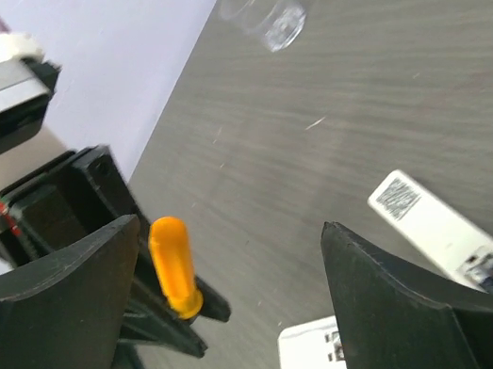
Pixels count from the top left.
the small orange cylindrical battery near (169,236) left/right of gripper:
left
